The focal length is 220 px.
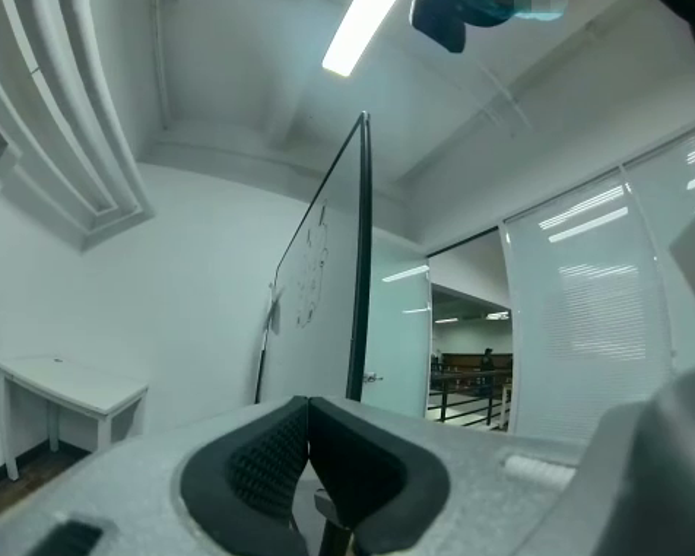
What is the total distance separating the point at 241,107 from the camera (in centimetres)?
184.4

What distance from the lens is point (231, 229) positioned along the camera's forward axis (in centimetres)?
165.5

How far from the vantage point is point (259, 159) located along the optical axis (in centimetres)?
210.3

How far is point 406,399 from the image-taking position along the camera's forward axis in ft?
6.611

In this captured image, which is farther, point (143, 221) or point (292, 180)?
point (292, 180)

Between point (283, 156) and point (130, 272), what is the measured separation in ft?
6.347

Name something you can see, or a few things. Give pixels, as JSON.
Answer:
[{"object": "whiteboard", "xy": [329, 259]}]

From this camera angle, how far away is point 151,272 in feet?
4.132

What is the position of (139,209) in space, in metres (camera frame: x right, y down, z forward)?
(-1.659, -0.603, 1.280)

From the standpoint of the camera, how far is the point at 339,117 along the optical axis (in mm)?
2174

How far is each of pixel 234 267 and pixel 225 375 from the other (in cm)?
84.3

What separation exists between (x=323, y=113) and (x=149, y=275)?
2327mm

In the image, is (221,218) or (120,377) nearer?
(120,377)

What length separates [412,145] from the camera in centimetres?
253.6

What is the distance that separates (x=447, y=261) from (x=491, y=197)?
3.333 ft

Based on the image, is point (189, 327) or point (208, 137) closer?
point (189, 327)

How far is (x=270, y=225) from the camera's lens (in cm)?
183.6

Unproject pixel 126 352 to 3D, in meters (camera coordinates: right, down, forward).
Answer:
(-1.550, 0.524, 1.034)
